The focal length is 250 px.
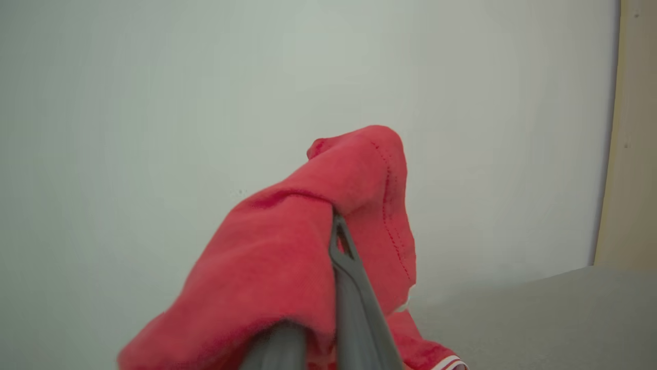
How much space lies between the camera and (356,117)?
0.658 metres

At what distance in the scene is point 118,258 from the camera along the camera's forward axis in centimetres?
58.1

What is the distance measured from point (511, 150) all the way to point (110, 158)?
1087mm

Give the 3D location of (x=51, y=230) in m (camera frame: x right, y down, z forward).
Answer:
(-0.627, 0.060, 0.538)

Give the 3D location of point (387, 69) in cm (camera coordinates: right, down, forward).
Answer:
(16.0, -35.7, 65.4)

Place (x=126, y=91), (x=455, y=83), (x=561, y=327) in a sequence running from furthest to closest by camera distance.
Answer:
(x=455, y=83)
(x=126, y=91)
(x=561, y=327)

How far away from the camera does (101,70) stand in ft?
1.697

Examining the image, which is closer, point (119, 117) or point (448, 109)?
point (119, 117)

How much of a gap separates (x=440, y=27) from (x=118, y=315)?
1120mm

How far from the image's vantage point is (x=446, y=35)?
668mm

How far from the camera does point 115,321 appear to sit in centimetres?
59.9

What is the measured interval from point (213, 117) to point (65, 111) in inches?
12.09

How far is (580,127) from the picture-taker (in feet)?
2.627

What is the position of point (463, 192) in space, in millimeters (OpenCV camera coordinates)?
(412, -38, 752)

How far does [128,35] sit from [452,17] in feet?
2.633

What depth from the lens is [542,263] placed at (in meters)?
0.862

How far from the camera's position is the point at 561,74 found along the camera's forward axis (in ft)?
2.470

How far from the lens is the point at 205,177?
0.603 meters

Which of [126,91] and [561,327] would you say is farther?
[126,91]

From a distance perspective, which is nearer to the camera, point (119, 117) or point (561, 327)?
point (561, 327)

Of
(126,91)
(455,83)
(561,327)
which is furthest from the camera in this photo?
(455,83)

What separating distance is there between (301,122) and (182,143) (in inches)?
11.23

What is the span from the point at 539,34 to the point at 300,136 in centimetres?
79.6
